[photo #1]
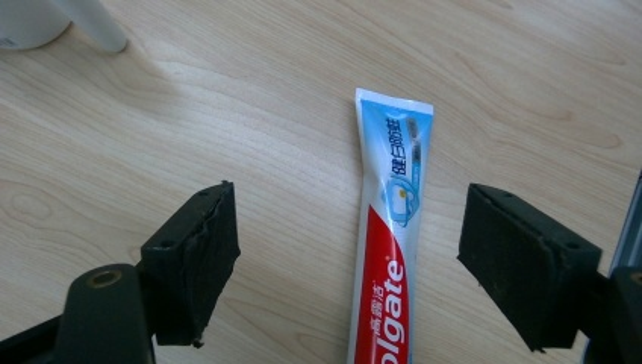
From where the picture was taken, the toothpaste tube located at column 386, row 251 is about 7.6 in away.
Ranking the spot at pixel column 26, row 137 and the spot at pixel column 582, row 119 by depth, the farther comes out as the spot at pixel column 582, row 119.
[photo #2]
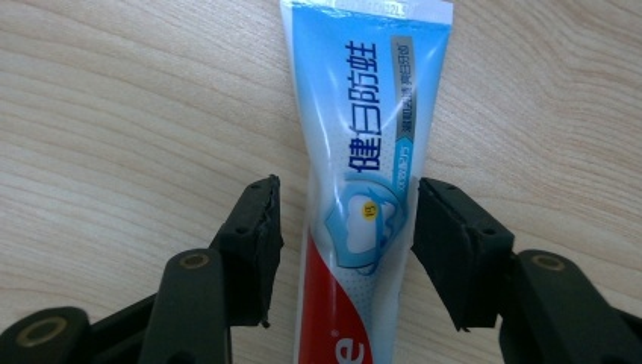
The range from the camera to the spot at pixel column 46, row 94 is 4.7 in.
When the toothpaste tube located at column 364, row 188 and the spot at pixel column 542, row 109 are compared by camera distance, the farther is the spot at pixel column 542, row 109.
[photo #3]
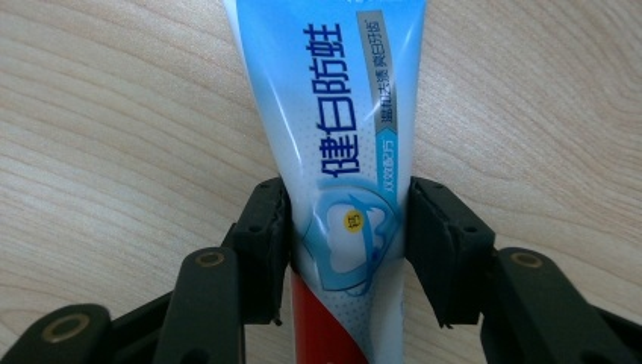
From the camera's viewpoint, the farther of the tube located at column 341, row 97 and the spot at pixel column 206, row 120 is the spot at pixel column 206, row 120.
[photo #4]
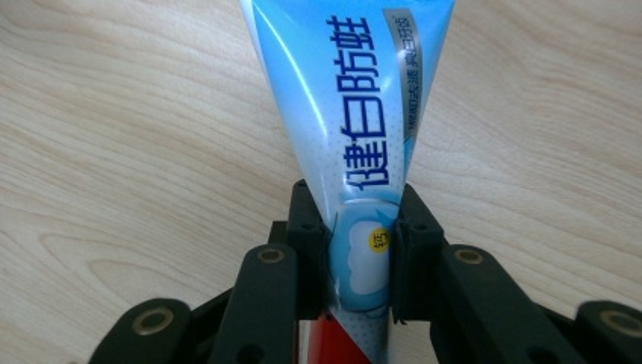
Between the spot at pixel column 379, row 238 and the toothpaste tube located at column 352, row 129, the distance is 1.1 in.
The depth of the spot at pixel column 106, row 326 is 6.6 in.
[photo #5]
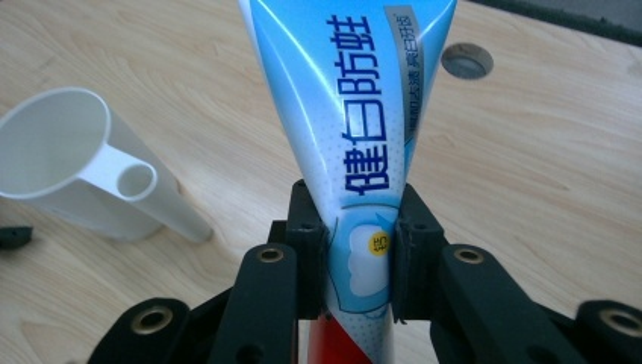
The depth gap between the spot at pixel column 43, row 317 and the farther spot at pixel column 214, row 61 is 4.0 in.
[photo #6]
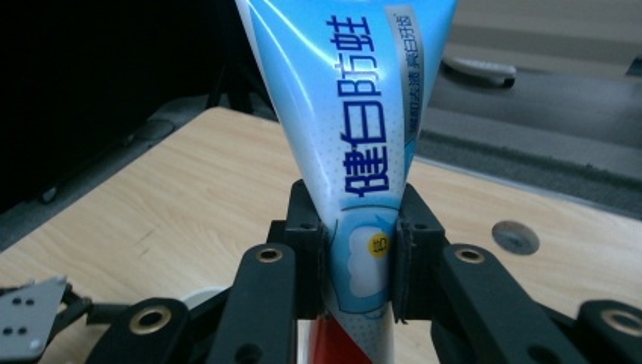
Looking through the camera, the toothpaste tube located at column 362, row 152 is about 3.1 in away.
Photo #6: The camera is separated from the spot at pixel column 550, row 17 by 44.5 in.
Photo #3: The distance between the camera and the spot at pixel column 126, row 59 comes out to 4.1 in.
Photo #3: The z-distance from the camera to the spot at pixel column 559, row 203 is 4.6 in.
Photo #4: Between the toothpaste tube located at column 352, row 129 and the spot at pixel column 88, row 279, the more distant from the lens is the spot at pixel column 88, row 279.
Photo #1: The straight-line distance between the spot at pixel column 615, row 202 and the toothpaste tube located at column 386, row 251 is 7.3 in.
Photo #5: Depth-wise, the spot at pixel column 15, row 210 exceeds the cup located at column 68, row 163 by 2.6 in.
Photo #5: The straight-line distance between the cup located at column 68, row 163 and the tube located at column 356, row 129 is 9.0 in.
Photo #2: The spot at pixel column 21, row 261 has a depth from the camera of 5.1 in.
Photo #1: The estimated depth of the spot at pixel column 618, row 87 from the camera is 10.1 in.
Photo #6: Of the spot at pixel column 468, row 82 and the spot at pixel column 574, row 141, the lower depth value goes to the spot at pixel column 574, row 141.
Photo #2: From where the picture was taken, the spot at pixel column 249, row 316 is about 2.9 in away.
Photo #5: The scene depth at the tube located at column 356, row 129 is 3.1 in.
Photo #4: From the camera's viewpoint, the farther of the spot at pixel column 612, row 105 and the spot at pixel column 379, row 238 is the spot at pixel column 612, row 105.
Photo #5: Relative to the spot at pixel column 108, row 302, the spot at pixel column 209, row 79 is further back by 3.6 in.
